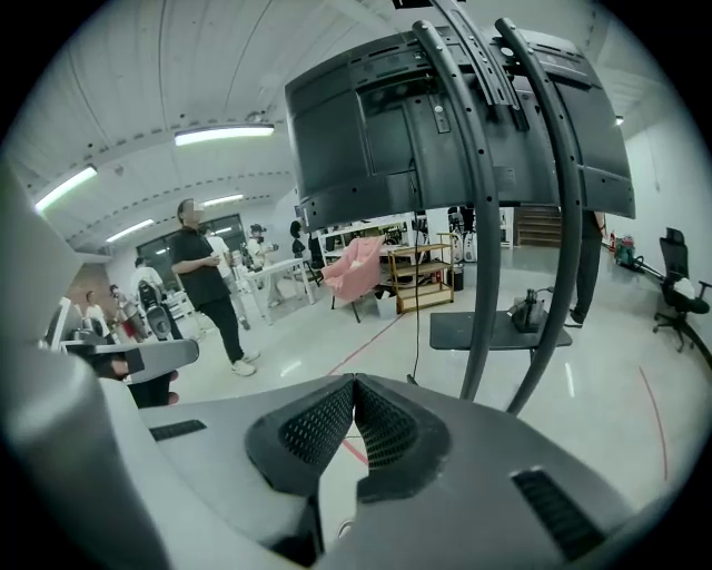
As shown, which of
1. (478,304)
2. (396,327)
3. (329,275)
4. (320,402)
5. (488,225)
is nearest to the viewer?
(320,402)

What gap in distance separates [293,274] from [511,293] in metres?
3.31

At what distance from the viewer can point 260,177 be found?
3.27 m

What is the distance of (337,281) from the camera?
1.97m

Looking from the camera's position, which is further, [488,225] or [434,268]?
[434,268]

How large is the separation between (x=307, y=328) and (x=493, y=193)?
79.92 inches

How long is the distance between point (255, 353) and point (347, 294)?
3.996 ft

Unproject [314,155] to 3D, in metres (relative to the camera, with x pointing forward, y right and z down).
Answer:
(0.452, -0.139, -0.442)

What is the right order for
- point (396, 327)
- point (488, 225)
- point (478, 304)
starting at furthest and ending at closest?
1. point (396, 327)
2. point (478, 304)
3. point (488, 225)

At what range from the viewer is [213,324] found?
8.684ft

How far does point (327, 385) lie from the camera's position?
3.71 inches

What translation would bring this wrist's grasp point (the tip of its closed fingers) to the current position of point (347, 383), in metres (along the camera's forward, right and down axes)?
(-0.008, 0.001, 0.005)

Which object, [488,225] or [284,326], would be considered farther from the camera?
[284,326]

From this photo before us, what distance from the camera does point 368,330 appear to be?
5.586 ft

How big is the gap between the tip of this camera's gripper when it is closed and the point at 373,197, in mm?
432

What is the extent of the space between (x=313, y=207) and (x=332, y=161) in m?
0.15

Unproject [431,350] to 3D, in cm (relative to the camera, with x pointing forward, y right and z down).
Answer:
(125.6, 59.7, 47.6)

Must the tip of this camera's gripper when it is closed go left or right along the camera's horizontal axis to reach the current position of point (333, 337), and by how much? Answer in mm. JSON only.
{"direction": "left", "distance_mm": 240}

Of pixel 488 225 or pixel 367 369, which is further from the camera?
pixel 367 369

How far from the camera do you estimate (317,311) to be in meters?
2.38

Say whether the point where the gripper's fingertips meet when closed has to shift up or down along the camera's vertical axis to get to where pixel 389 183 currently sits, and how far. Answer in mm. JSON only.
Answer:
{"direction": "up", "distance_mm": 332}

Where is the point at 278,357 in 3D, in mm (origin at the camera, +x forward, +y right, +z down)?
(1521, -777, 662)

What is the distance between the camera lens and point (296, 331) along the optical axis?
1.96m

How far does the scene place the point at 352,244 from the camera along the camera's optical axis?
231.4 centimetres

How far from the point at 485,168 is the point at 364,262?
1.60 meters

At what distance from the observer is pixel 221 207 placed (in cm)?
378.0

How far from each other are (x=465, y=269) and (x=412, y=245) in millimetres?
894
